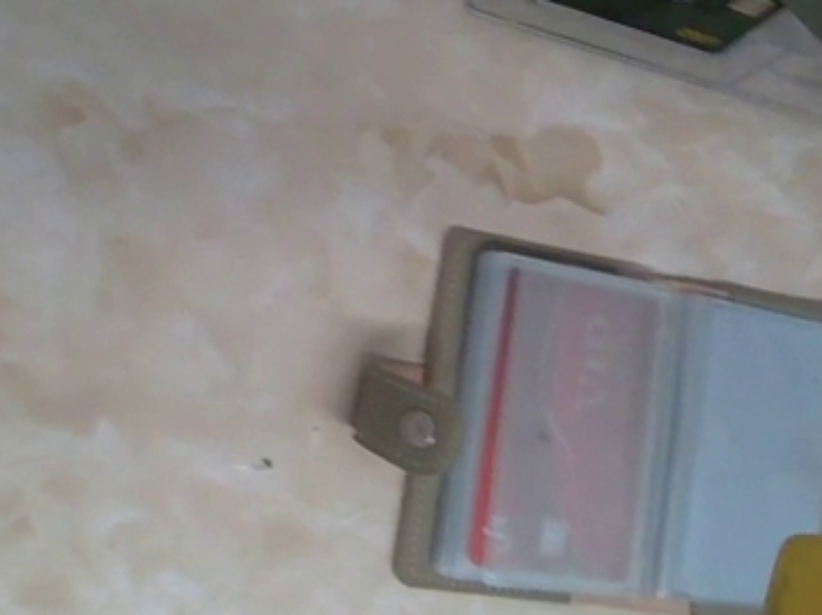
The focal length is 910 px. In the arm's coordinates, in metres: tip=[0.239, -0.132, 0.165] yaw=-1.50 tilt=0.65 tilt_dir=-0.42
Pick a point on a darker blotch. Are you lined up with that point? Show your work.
Darker blotch: pixel (549, 161)
Going straight down, the gripper lands at: (121, 432)
Offset right in the picture ≈ 0.130 m
Offset up in the picture ≈ 0.081 m
Picture right, in the arm's axes = (cos(yaw), sin(yaw)) = (cos(-1.50), sin(-1.50)) = (0.071, -0.997)
Picture up, in the arm's axes = (-sin(yaw), cos(yaw)) = (0.997, 0.071)
Move = offset right × picture right + offset up × picture up = 0.130 × (0.071, -0.997) + 0.081 × (0.997, 0.071) = (0.090, -0.124) m
Goal = tip + move = (0.239, -0.132) + (0.090, -0.124) = (0.329, -0.256) m
Distance to move = √(0.090² + (-0.124)²) = 0.153 m
Lined up (within 0.02 m)? 0.153 ≥ 0.02, so no
